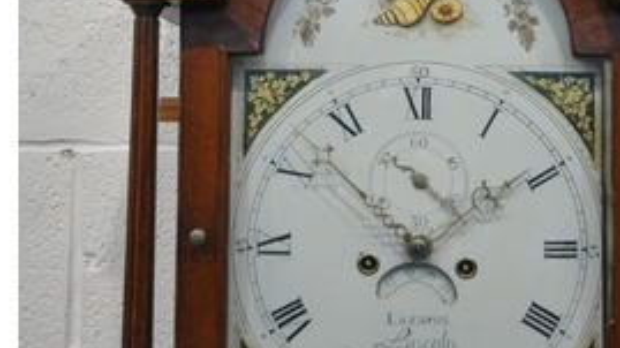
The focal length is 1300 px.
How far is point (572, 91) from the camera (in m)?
1.104
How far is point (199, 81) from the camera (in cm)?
109.0
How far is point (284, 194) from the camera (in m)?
1.098
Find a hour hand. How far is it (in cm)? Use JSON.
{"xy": [480, 203], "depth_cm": 110.1}
